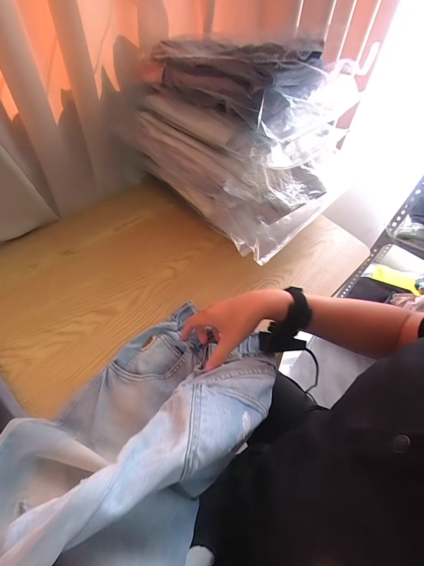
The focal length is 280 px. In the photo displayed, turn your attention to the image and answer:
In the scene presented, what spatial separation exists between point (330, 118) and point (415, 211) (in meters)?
0.502

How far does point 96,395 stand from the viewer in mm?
415

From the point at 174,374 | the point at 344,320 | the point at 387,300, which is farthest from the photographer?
the point at 387,300

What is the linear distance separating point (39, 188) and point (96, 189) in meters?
0.144

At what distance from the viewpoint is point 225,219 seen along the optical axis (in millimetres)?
578

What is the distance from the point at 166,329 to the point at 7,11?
1.786 feet

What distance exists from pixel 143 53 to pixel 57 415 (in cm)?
70.8

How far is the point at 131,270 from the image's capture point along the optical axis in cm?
60.0

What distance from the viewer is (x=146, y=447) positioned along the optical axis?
0.250 m

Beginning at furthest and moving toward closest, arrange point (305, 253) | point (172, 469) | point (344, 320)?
point (305, 253) > point (344, 320) > point (172, 469)

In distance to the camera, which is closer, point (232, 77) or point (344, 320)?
point (344, 320)

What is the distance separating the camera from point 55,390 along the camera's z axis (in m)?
0.435

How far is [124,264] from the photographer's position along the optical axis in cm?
61.0

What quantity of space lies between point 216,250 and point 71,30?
47.4cm

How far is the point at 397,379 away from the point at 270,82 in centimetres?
49.6

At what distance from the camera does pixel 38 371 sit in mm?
451

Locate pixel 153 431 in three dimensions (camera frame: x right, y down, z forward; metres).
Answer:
(-0.057, 0.147, 0.274)

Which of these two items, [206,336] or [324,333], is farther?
[206,336]

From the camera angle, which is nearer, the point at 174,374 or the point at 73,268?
the point at 174,374

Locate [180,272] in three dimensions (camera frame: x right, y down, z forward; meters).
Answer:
(-0.068, -0.022, 0.604)

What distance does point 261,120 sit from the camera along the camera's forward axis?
1.632 feet

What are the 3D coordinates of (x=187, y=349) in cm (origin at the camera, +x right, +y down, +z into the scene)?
(-4.2, 11.3, 47.2)

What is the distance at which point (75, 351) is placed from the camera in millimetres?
480
